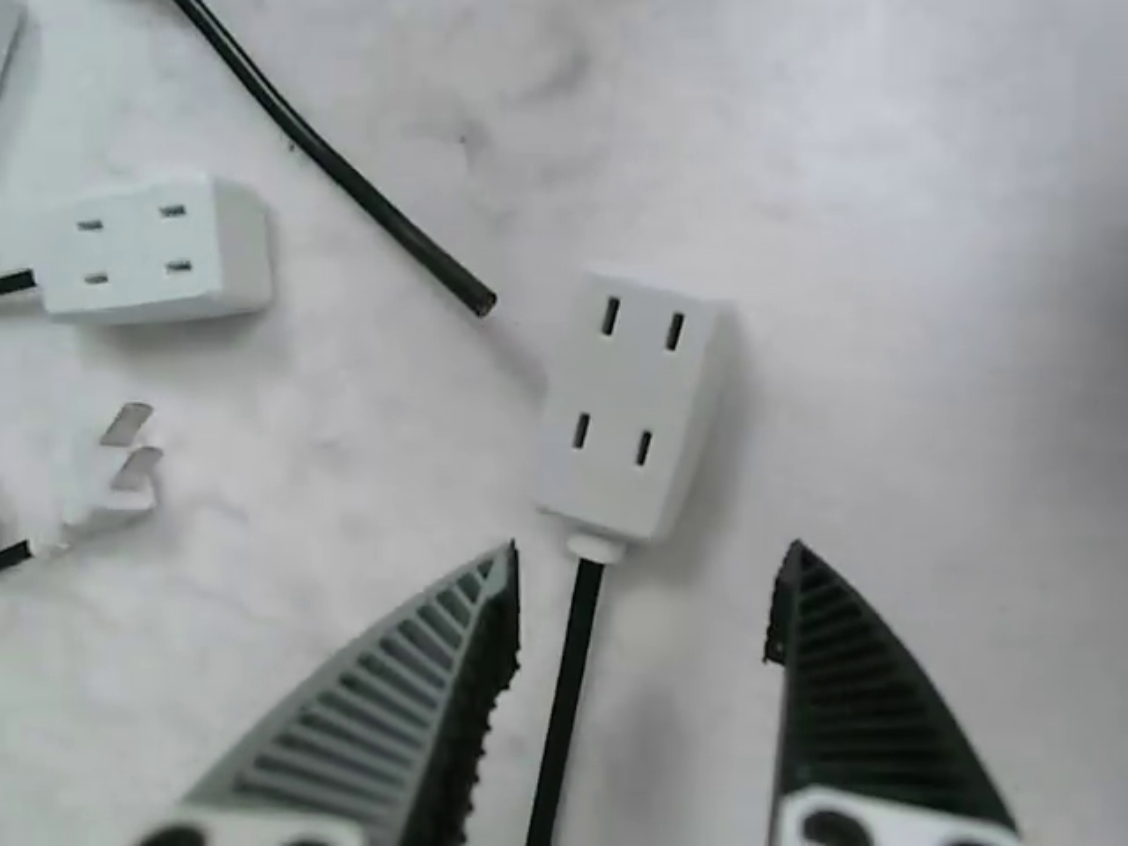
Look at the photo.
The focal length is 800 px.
Q1. distance the loose plug seen at (110, 473) and the table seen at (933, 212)
(A) 0.166 m
(B) 0.242 m
A1. A

Q2. distance from camera to the loose plug?
(A) 0.080 m
(B) 0.169 m
A2. B

Q3. Can you estimate how long the outlet is?
(A) 0.045 m
(B) 0.032 m
(C) 0.064 m
A3. A

Q4. Measured side to side, is the outlet larger than 0.07 m?
(A) Yes
(B) No
A4. B

